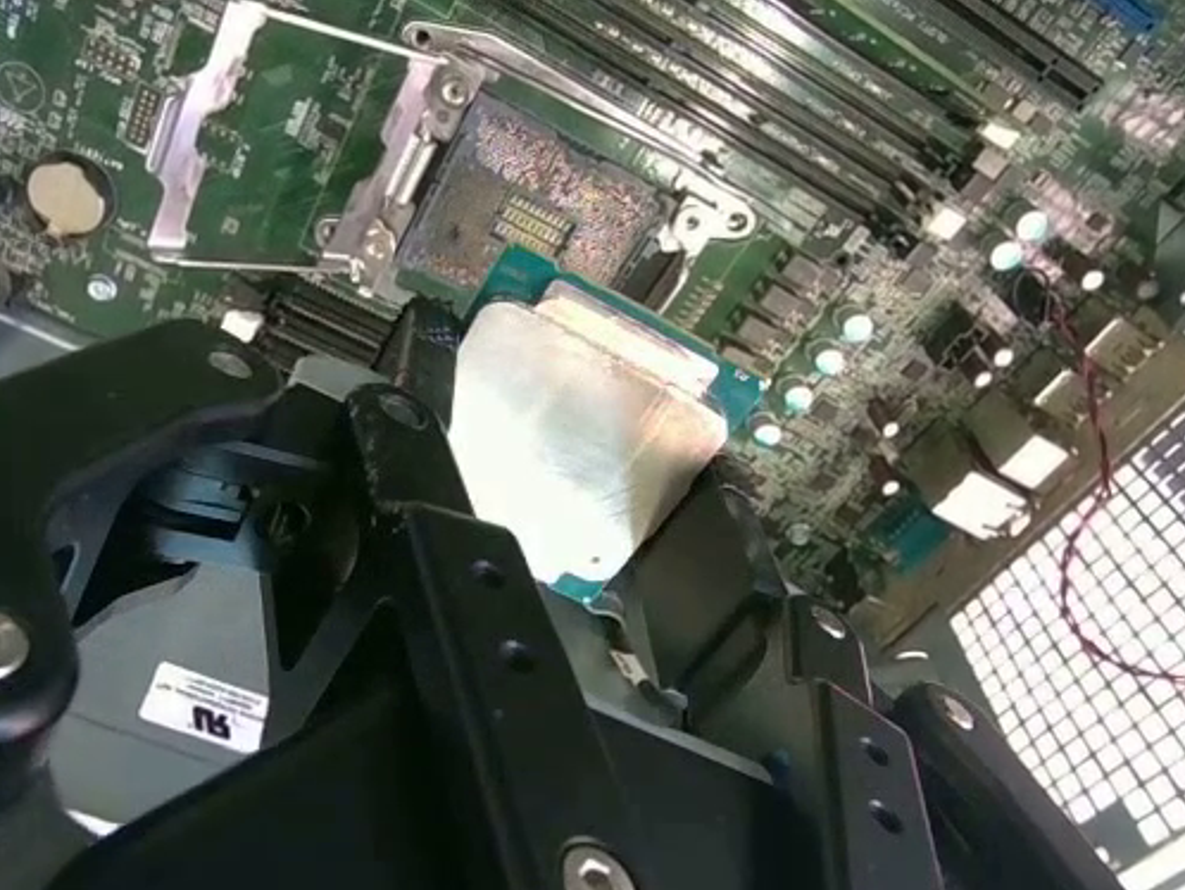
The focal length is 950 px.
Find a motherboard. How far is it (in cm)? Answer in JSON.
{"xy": [883, 148], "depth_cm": 23.8}
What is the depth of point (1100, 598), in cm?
24.1
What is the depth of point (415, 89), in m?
0.23
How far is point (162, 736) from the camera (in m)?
0.20
